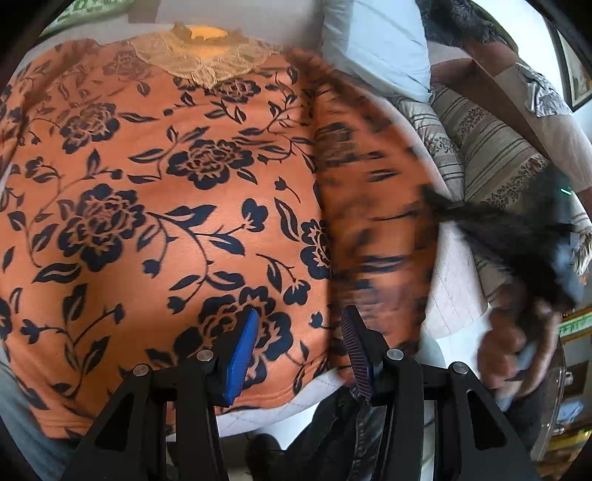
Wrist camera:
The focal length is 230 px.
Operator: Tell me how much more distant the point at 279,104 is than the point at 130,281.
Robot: About 139 millimeters.
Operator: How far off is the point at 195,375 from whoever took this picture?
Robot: Roughly 62 millimeters from the viewpoint.
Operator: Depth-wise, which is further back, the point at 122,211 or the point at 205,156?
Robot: The point at 205,156 is farther.
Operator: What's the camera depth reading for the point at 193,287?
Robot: 153 millimeters from the camera.
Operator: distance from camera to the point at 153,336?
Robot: 128 millimeters from the camera.
